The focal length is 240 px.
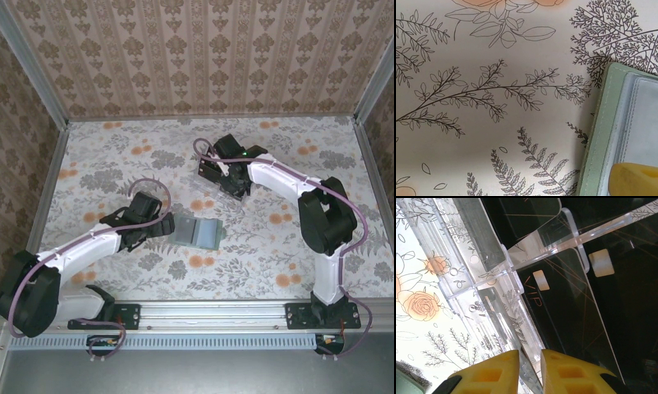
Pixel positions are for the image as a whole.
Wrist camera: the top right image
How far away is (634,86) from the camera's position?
14.6 centimetres

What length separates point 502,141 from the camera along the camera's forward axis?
0.14 metres

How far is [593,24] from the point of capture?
153mm

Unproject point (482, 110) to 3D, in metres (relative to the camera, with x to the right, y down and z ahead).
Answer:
(-0.025, 0.007, 0.136)

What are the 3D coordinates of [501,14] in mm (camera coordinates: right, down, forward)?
(-15, -49, 139)

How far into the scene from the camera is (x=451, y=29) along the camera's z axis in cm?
13.1

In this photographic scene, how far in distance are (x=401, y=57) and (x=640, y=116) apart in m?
0.14

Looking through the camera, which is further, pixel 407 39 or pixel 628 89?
pixel 628 89

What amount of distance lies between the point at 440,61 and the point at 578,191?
105 mm

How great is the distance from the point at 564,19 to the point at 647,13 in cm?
5.8

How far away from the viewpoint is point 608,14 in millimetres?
155

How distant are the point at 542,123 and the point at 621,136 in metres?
0.04

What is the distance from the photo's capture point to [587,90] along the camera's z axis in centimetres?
15.2

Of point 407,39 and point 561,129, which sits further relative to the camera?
point 561,129

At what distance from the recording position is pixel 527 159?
0.465 feet

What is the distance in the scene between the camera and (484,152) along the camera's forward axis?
0.445 feet

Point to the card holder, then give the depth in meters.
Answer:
(650, 121), 0.149 meters
